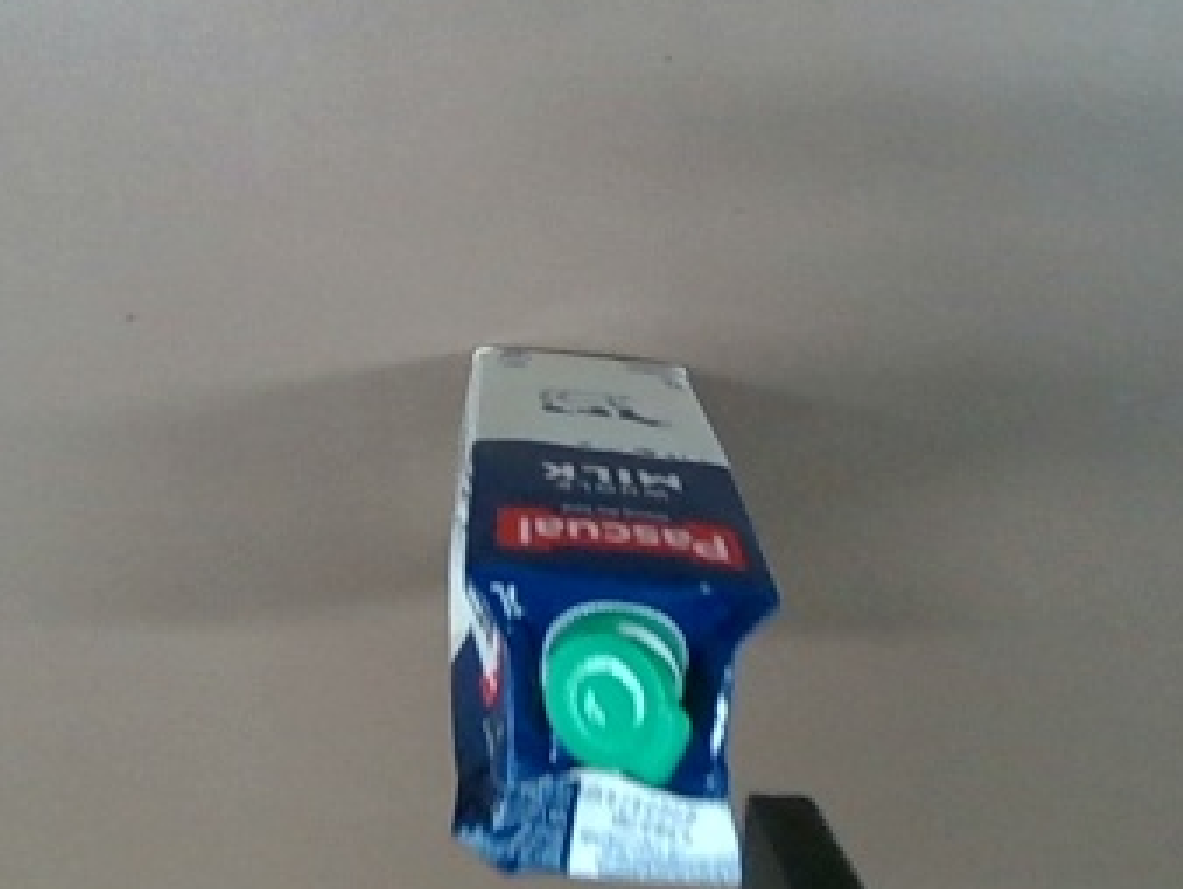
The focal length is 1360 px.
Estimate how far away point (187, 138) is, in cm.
46.6
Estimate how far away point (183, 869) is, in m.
0.545
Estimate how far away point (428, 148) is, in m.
0.464
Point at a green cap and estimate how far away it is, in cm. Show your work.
Position in the image: (617, 656)
Endpoints: (617, 603), (617, 768)
Size in the image = 768 - 603 = 165 px
Real size ≈ 3.5 cm
Distance = focal length × real size / size in the image = 1360 × 3.5 / 165 = 28.8 cm
